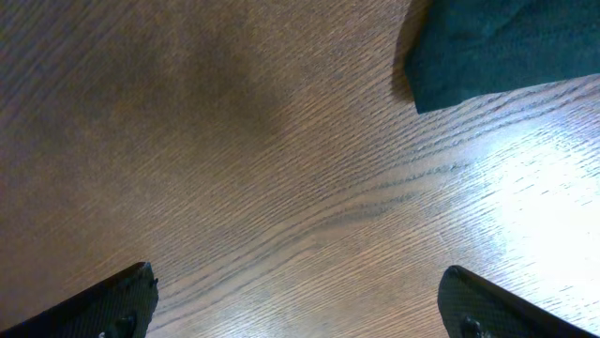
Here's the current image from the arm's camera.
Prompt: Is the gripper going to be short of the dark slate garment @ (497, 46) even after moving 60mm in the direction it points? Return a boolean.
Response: true

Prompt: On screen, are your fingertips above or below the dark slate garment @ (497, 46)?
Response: The fingertips appear below the dark slate garment @ (497, 46) in the picture.

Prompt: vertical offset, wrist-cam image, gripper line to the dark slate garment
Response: A correction of 64mm up.

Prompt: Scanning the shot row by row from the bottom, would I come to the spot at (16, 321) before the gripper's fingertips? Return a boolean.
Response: True.

